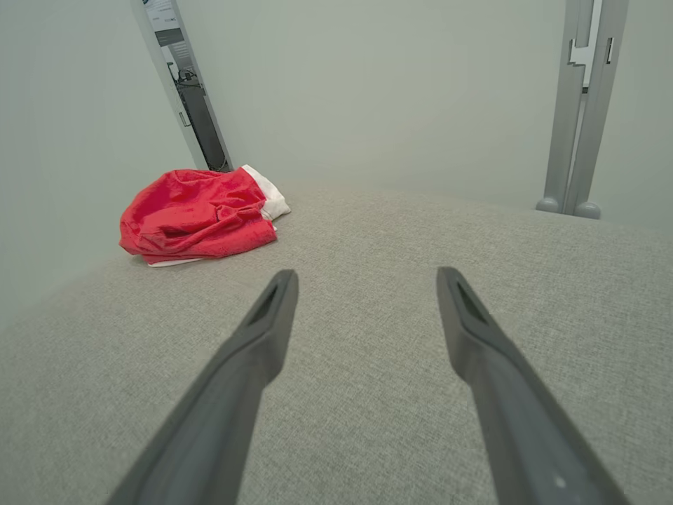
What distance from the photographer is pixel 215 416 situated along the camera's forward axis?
6.3cm

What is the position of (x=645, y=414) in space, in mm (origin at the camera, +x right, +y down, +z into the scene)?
(153, 81, 159)

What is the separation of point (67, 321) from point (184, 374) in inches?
7.61

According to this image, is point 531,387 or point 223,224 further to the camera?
point 223,224

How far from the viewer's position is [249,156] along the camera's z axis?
1.109m

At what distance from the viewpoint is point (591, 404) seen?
17.0cm

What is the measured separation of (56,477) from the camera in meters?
0.224

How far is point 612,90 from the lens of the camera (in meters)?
0.487

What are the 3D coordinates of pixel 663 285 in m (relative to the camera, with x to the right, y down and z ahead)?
(0.232, 0.023, 0.228)

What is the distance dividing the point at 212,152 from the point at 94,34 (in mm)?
488

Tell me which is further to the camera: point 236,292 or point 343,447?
point 236,292

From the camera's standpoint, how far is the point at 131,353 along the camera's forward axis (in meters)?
0.293

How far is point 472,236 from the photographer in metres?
0.325

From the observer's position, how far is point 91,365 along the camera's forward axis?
11.63 inches

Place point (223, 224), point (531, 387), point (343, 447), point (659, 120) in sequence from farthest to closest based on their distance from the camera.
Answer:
1. point (659, 120)
2. point (223, 224)
3. point (343, 447)
4. point (531, 387)

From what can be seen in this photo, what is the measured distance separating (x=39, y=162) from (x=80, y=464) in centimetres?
70.9

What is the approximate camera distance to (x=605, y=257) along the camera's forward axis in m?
0.264

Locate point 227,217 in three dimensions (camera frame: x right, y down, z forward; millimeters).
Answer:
(-118, -39, 385)

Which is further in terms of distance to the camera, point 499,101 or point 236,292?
point 499,101

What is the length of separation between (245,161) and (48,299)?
31.49 inches

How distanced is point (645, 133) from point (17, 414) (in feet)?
2.664

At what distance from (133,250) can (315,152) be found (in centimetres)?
61.5

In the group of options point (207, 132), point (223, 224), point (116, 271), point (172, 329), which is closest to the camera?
point (172, 329)
